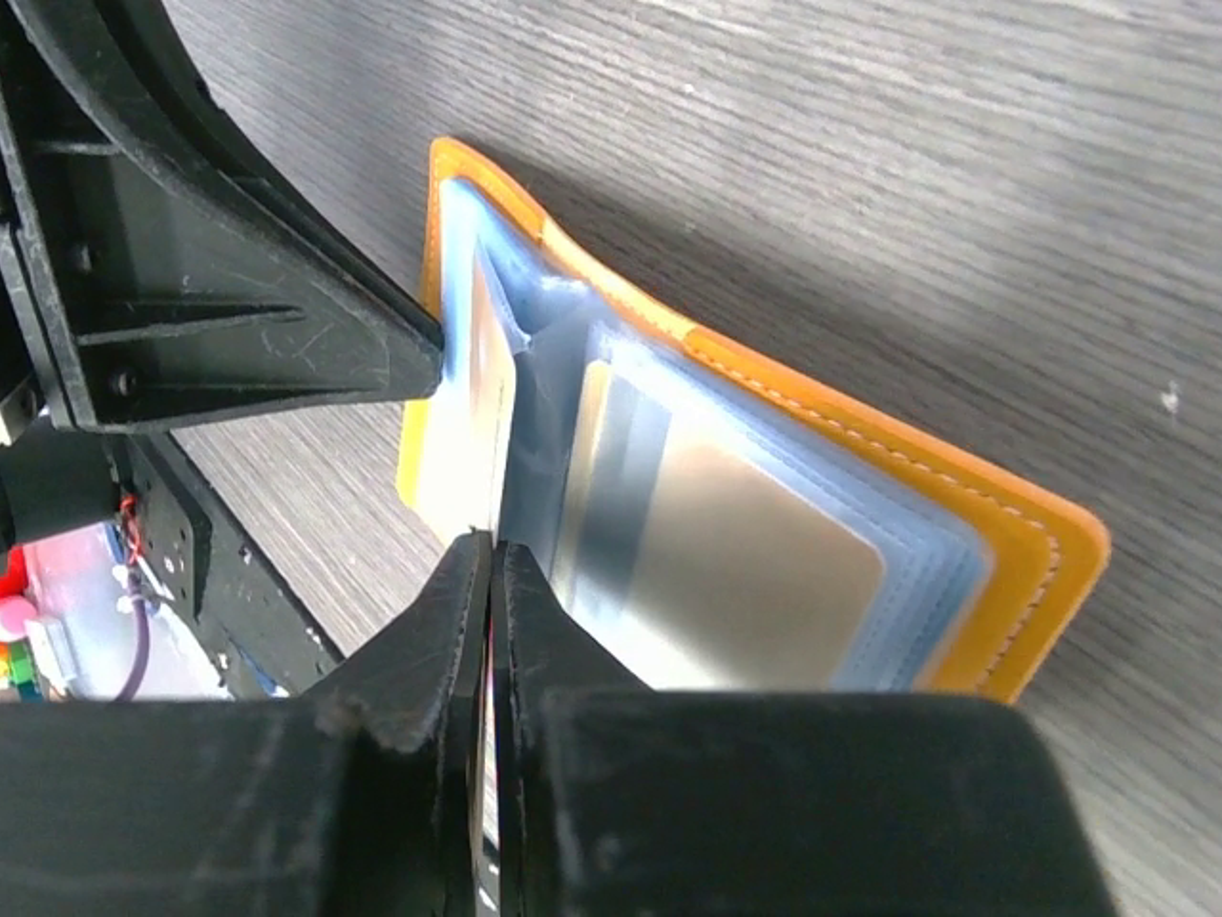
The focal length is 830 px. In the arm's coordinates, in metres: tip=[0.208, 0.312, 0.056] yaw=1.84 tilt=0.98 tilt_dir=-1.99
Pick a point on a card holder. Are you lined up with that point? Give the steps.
Card holder: pixel (890, 568)
Going straight down, the gripper lands at: (600, 514)
Offset right in the picture ≈ 0.058 m
Offset up in the picture ≈ 0.009 m (measured in the arm's xy plane; from this camera angle, the point appears below the landing spot)
Picture right, in the arm's axes = (cos(yaw), sin(yaw)) = (cos(1.84), sin(1.84)) = (-0.266, 0.964)
Picture up, in the arm's axes = (-sin(yaw), cos(yaw)) = (-0.964, -0.266)
Move = offset right × picture right + offset up × picture up = 0.058 × (-0.266, 0.964) + 0.009 × (-0.964, -0.266) = (-0.024, 0.054) m
New position = tip + move = (0.208, 0.312) + (-0.024, 0.054) = (0.184, 0.366) m
Distance to move = √((-0.024)² + 0.054²) = 0.059 m
Lined up (within 0.02 m)? 0.059 ≥ 0.02, so no
